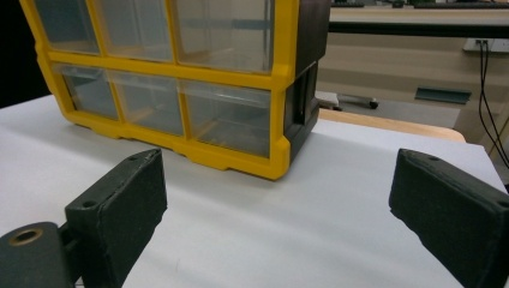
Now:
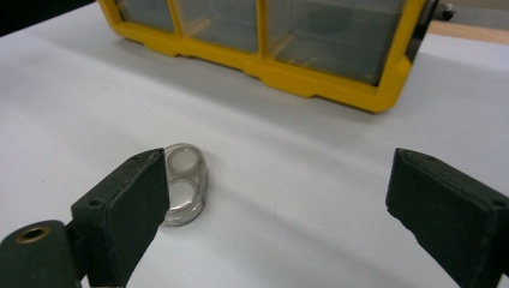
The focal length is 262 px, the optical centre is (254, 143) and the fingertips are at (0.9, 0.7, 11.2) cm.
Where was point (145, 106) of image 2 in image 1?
[80, 180]
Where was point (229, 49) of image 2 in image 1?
[163, 133]
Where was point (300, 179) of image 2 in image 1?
[205, 236]
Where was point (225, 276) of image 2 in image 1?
out of view
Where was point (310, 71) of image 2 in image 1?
[224, 149]
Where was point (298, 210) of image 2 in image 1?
[198, 262]
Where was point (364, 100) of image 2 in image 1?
[263, 169]
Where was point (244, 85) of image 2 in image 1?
[174, 162]
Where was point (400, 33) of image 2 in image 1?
[272, 120]
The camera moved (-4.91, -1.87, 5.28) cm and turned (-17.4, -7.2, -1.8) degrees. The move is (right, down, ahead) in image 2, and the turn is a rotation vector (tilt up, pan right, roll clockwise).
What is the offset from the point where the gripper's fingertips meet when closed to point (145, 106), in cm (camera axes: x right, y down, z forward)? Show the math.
In image 1: (80, 180)
Lens distortion: small
Without the rotation = (80, 180) rotated by (17.4, 7.2, 1.8) degrees = (123, 95)
Parallax in x = 123 - 145 = -22 px
Pixels from centre = 123 - 254 = -131 px
Depth = (focal length · move right - pixels from centre · move ahead) / parallax = (262 · (-4.91) - (-131) · 5.28) / (-22) = (-1286.42 - (-691.68)) / (-22) = -594.74 / (-22) = 27.0 cm
Right of the camera = (x - centre x) · depth / focal length = (145 - 254) · 27.0 / 262 = -11.2 cm
Down from the camera = (y - centre y) · depth / focal length = (106 - 143) · 27.0 / 262 = -3.8 cm
Offset = (right, down, depth) - fingertips = (-11.2, -3.8, 27.0) - (0.9, 0.7, 11.2) = (-12.1, -4.5, 15.8) cm
Would closing now pinch that exact spot? no
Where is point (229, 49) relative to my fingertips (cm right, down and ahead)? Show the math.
In image 1: (163, 133)
Lens distortion: small
Without the rotation = (163, 133) rotated by (17.4, 7.2, 1.8) degrees = (196, 49)
Parallax in x = 196 - 229 = -33 px
Pixels from centre = 196 - 254 = -58 px
Depth = (focal length · move right - pixels from centre · move ahead) / parallax = (262 · (-4.91) - (-58) · 5.28) / (-33) = (-1286.42 - (-306.24)) / (-33) = -980.18 / (-33) = 29.7 cm
Right of the camera = (x - centre x) · depth / focal length = (229 - 254) · 29.7 / 262 = -2.8 cm
Down from the camera = (y - centre y) · depth / focal length = (49 - 143) · 29.7 / 262 = -10.7 cm
Offset = (right, down, depth) - fingertips = (-2.8, -10.7, 29.7) - (0.9, 0.7, 11.2) = (-3.7, -11.4, 18.5) cm
Would closing now pinch that exact spot? no
